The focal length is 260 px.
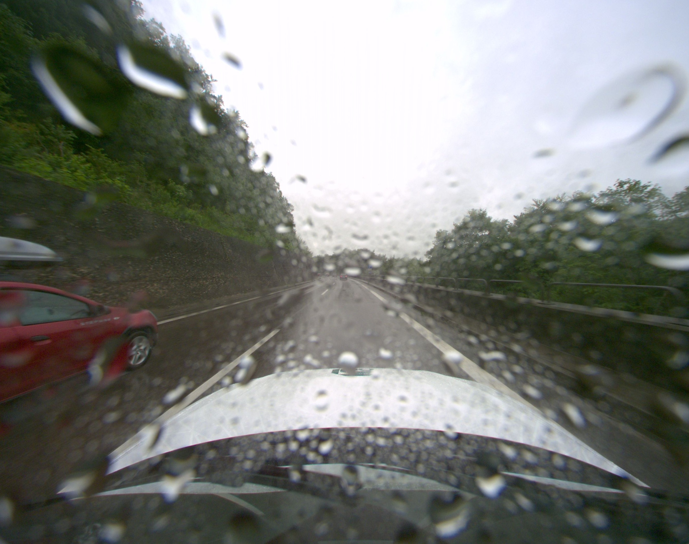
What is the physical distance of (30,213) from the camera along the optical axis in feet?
22.0

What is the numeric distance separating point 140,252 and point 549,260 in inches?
1219

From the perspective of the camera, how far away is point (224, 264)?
1662 cm

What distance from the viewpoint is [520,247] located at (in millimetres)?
27569

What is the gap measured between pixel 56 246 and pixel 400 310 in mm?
10857

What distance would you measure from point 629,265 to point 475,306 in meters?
15.7

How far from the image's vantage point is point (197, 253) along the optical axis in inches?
547

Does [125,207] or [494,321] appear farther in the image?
[125,207]

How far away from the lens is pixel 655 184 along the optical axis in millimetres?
13843

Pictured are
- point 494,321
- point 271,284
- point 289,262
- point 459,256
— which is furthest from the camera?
point 289,262

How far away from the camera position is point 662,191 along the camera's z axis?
13.9m

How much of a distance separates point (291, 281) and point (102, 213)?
82.5ft

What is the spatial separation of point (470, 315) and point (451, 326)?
849 millimetres

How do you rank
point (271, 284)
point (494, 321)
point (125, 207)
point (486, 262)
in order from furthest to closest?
1. point (486, 262)
2. point (271, 284)
3. point (125, 207)
4. point (494, 321)

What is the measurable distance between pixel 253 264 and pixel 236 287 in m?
4.49

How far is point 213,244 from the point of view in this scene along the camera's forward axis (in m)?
15.9

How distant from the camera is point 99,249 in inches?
327

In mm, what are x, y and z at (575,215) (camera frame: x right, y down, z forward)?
(13853, -3313, 15776)

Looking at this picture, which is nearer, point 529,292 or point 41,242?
point 41,242

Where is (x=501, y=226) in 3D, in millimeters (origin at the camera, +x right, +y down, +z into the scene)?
(16748, -4825, 28363)

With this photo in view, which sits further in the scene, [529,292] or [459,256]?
[459,256]

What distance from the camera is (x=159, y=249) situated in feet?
36.0

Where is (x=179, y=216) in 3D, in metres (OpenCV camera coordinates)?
(-10.26, -3.24, 15.53)
